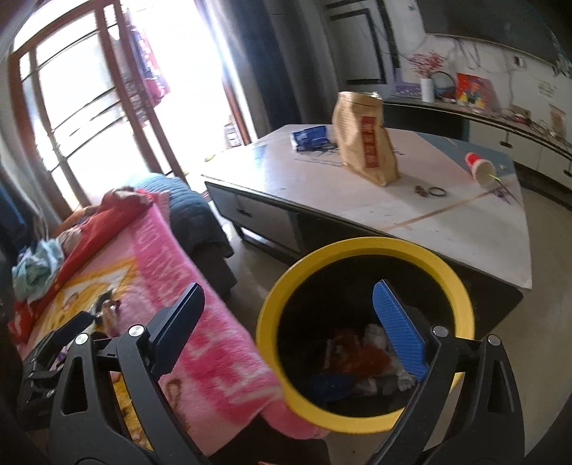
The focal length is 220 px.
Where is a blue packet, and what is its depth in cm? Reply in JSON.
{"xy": [309, 138], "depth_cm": 87.8}
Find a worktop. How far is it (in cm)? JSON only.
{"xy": [447, 222], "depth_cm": 39.6}
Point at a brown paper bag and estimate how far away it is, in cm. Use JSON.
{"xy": [365, 140], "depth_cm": 50.3}
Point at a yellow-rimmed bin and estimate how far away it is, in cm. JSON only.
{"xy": [361, 247], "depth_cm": 31.9}
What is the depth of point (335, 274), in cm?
33.5
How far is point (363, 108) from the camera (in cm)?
46.4
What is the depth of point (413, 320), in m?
0.07
